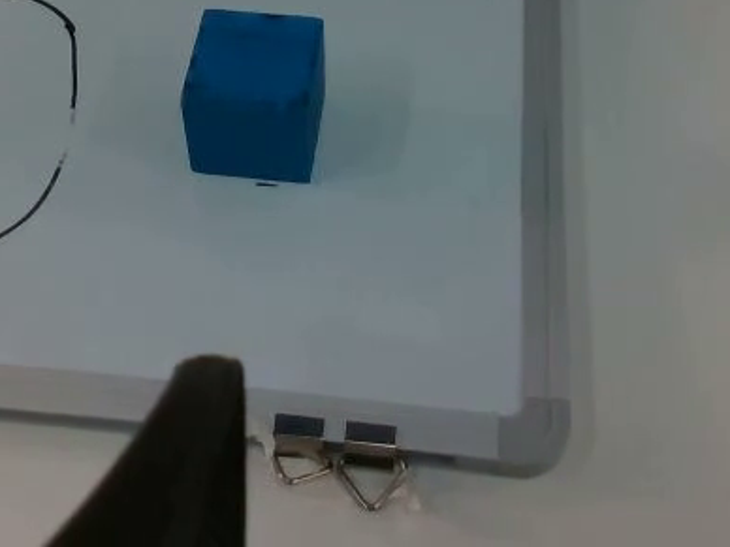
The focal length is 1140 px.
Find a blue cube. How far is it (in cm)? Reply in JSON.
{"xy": [253, 98], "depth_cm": 44.1}
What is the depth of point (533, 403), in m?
0.412
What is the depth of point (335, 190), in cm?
47.7
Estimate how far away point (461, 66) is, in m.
0.518
